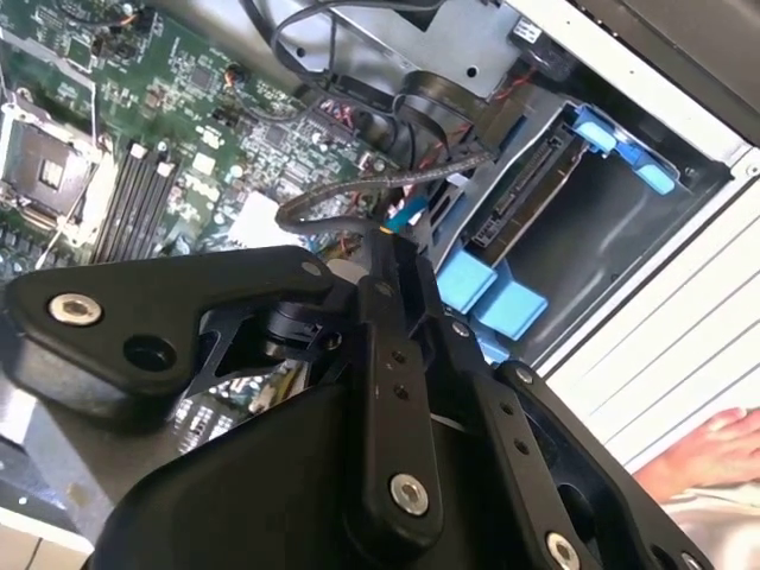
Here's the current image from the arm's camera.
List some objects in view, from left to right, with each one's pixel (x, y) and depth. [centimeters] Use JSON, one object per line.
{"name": "green motherboard", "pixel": [125, 135], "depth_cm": 33.2}
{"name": "black memory slot", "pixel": [135, 209], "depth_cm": 35.8}

